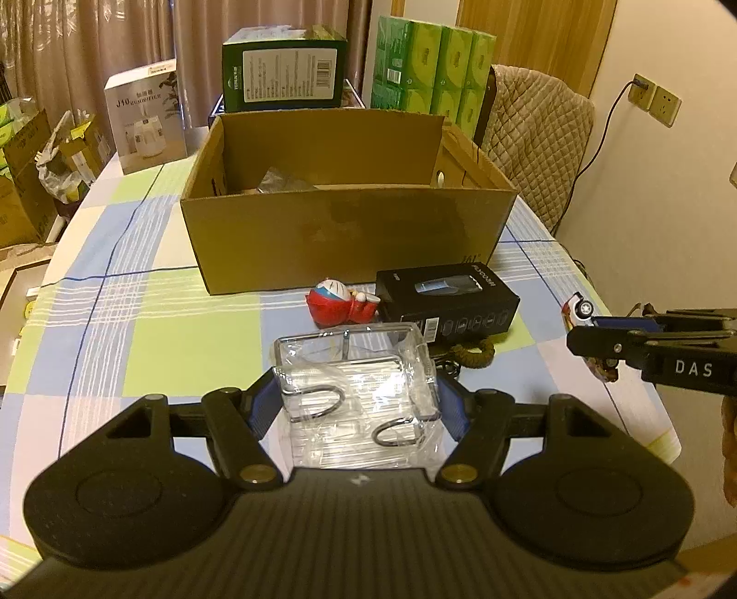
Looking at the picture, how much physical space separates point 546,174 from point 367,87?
0.843 m

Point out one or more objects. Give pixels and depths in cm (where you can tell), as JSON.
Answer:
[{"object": "clear plastic-wrapped wire rack", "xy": [357, 383]}, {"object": "black product box", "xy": [447, 300], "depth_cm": 30.9}, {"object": "open cardboard box", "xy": [346, 231], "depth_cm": 32.1}, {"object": "quilted chair", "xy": [535, 134], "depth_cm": 76.7}, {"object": "green carton", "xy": [283, 76], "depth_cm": 46.6}, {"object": "braided cord", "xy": [472, 355]}]

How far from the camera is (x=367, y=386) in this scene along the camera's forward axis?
14.2cm

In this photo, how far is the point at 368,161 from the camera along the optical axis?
495mm

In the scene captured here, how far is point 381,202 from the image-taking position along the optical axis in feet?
0.990

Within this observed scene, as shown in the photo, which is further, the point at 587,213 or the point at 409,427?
the point at 587,213

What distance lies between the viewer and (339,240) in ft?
1.082

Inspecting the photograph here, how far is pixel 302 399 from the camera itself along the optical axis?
0.446 ft

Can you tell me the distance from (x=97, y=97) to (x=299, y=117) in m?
1.468

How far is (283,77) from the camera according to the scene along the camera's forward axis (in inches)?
18.39

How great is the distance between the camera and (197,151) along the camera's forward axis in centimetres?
57.0

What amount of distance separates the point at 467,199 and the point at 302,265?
0.179 metres

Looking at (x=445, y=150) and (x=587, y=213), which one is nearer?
(x=445, y=150)

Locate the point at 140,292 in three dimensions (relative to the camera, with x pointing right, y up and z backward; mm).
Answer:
(-258, -1, -346)

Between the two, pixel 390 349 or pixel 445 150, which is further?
pixel 445 150

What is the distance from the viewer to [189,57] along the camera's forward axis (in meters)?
1.082

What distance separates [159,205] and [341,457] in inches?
19.21

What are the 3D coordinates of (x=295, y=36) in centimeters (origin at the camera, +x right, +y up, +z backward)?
(-10.6, 42.2, -44.5)
